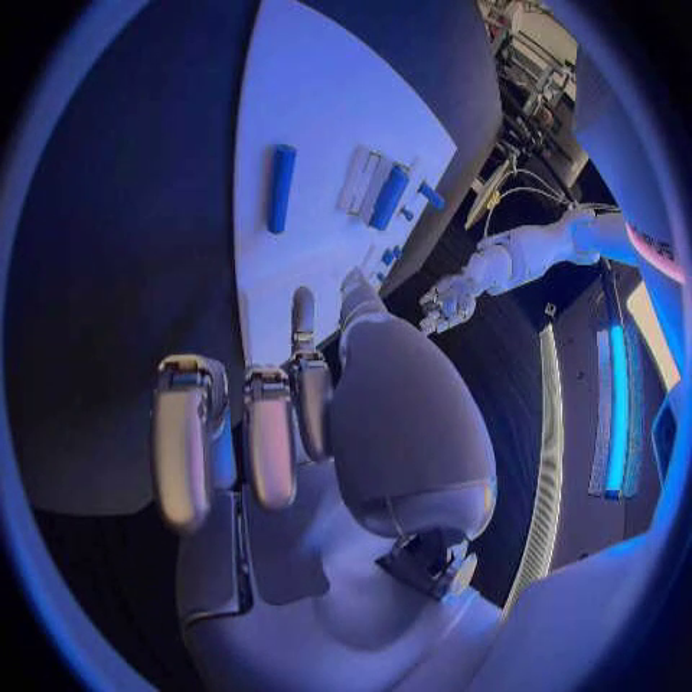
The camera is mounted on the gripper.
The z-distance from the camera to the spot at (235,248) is 12.7cm.
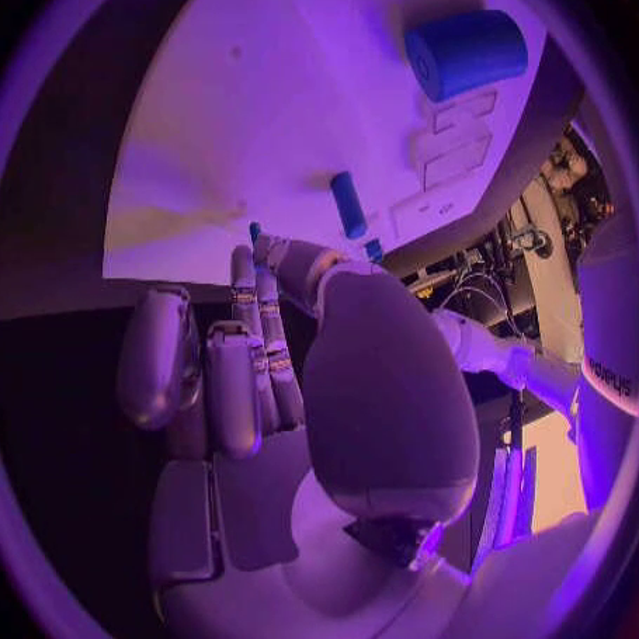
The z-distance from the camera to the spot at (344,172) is 13.2cm.
